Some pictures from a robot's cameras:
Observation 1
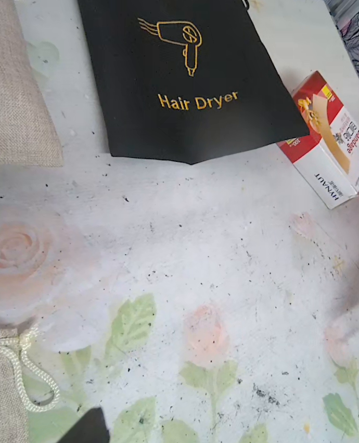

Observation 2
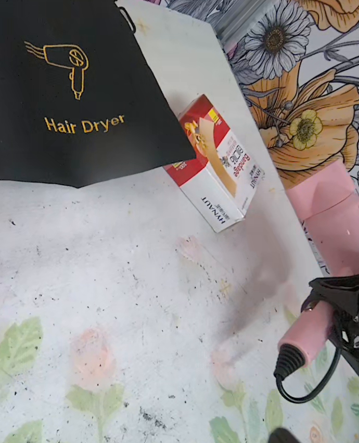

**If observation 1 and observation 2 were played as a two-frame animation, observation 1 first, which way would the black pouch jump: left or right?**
left

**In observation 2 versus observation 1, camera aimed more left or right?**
right

